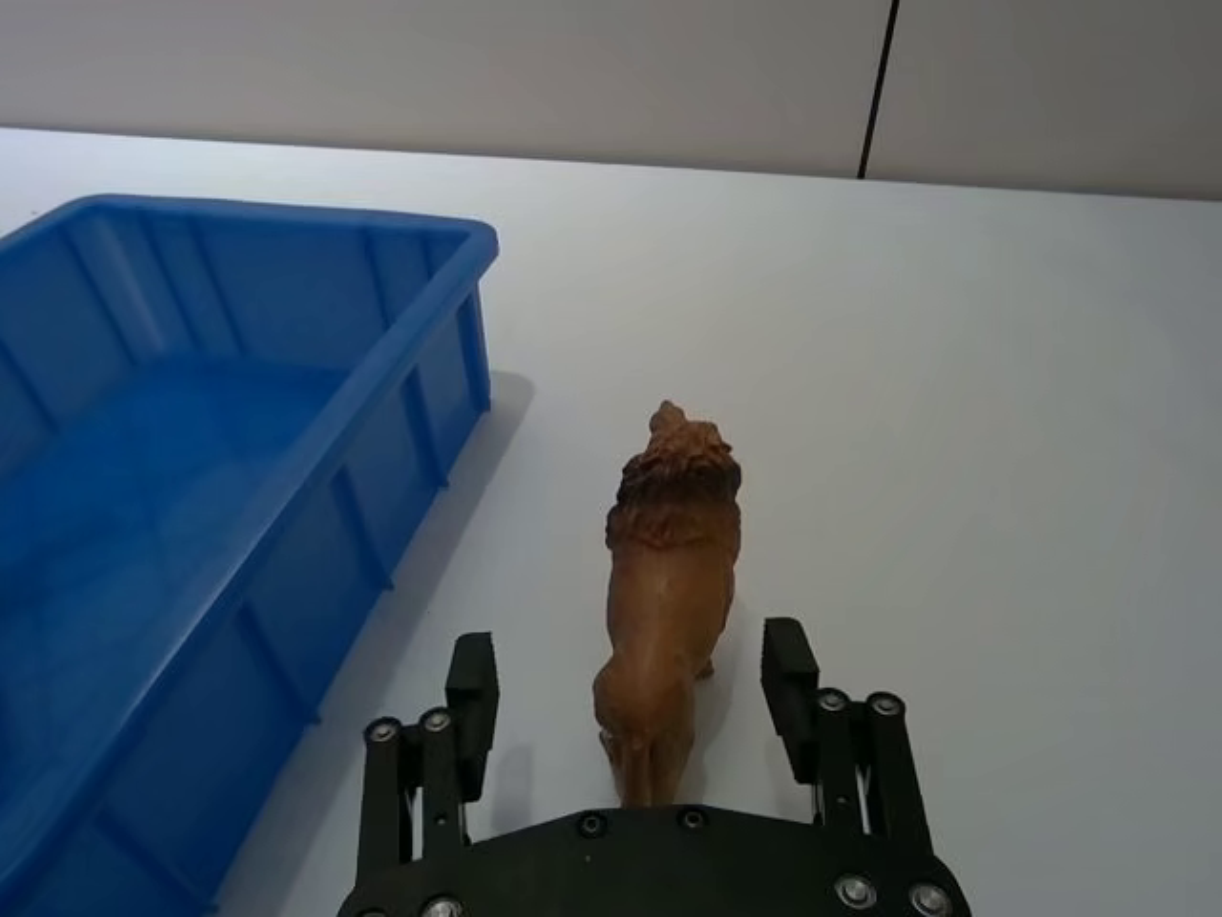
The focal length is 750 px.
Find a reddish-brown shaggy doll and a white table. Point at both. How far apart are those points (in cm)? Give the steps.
Reddish-brown shaggy doll: pixel (669, 554), depth ≈ 17.6 cm
White table: pixel (993, 344), depth ≈ 33.8 cm
Gap in the image plane ≈ 17.6 cm
Depth gap = 33.8 − 17.6 = 16.2 cm
Straight-line distance = √(gap in the image plane² + depth gap²) = √(17.6² + 16.2²) = 23.9 cm
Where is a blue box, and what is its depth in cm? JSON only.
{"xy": [174, 497], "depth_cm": 26.8}
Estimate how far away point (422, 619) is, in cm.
22.8
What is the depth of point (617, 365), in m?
0.330
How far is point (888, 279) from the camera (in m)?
0.383
